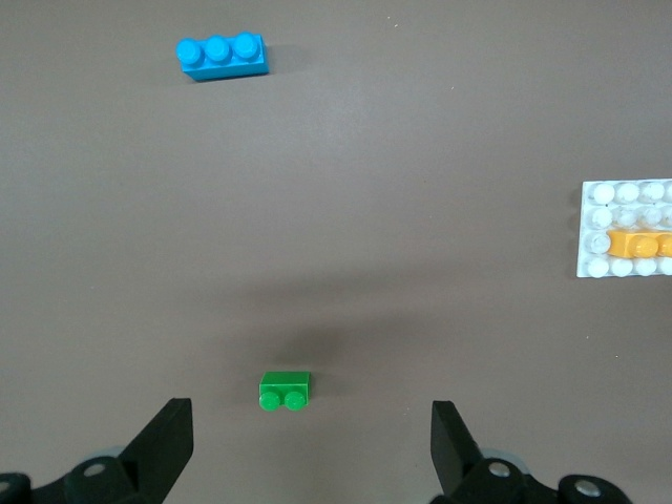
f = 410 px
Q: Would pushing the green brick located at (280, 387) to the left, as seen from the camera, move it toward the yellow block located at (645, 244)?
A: no
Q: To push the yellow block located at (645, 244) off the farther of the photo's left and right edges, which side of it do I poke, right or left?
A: right
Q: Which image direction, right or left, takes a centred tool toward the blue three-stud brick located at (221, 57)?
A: left
